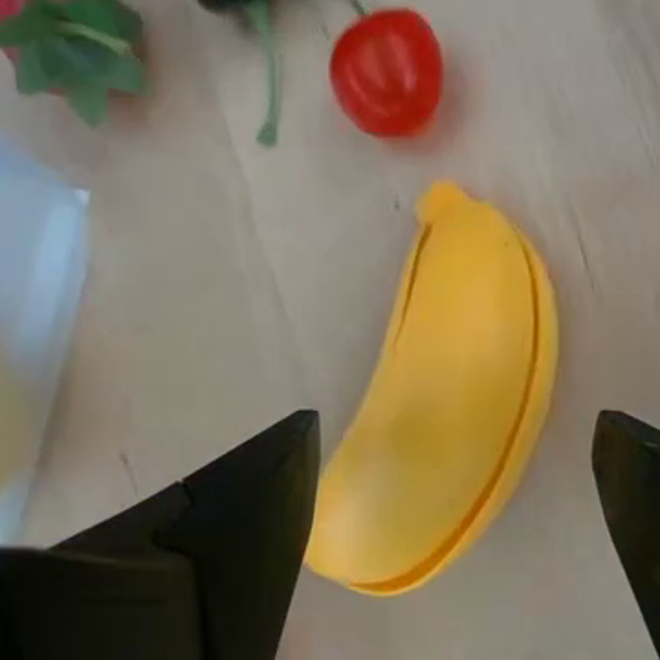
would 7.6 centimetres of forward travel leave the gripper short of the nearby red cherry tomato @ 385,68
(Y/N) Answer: N
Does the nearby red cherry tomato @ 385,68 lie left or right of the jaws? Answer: left
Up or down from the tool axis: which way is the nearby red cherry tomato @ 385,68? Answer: up
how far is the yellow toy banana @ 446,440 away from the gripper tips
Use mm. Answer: around 4 millimetres
